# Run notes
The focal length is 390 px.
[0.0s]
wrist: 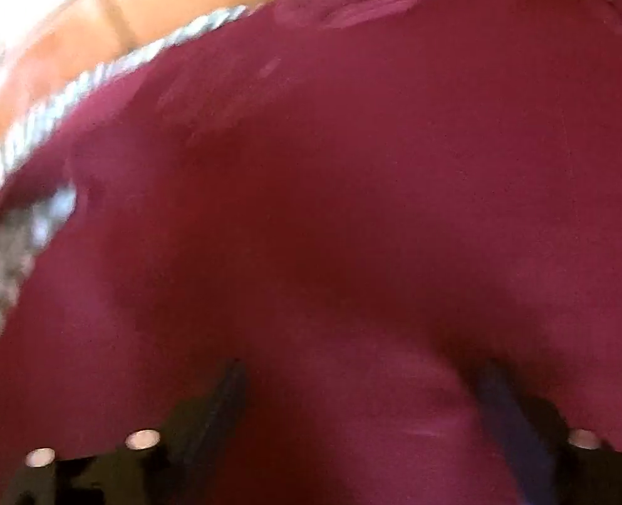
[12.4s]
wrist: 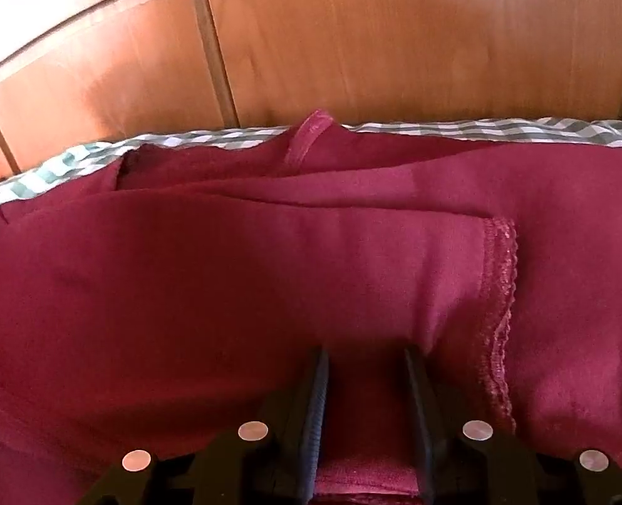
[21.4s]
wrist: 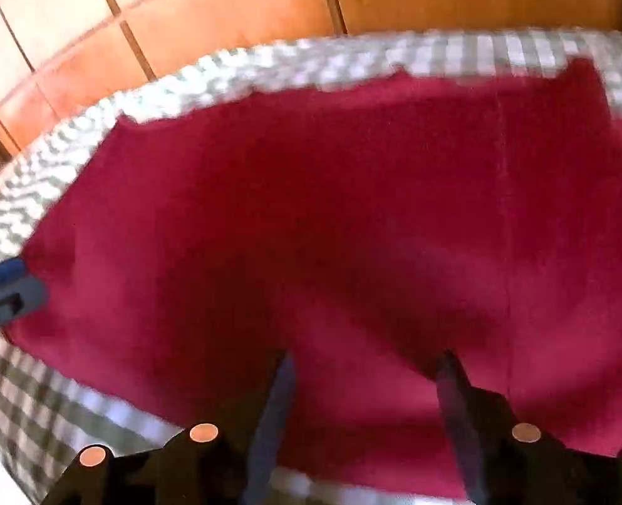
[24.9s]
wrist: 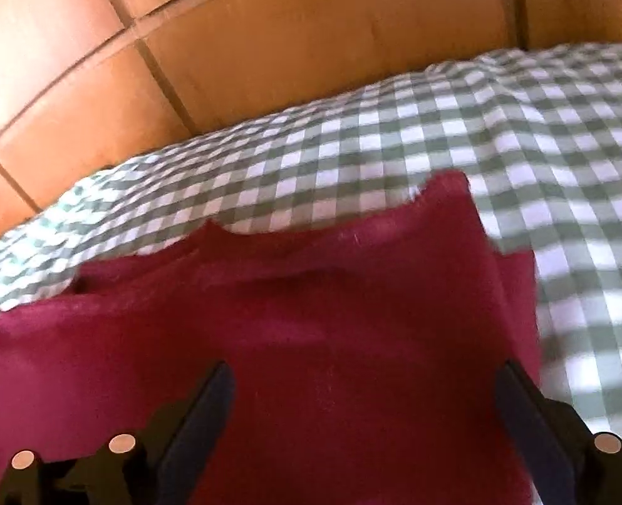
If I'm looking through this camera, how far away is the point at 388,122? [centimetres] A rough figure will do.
27
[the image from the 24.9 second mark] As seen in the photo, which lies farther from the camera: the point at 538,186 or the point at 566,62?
point at 566,62
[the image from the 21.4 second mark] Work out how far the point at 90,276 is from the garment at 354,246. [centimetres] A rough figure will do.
19
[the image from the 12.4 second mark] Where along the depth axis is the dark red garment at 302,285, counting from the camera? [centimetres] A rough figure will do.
14
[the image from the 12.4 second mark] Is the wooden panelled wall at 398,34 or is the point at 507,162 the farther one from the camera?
wooden panelled wall at 398,34
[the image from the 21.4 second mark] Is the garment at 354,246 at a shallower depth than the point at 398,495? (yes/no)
no
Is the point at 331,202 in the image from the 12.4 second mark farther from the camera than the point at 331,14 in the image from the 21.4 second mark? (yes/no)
no
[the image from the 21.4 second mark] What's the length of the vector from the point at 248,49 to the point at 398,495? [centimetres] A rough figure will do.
58
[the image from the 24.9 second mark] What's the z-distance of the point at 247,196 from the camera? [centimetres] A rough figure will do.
28
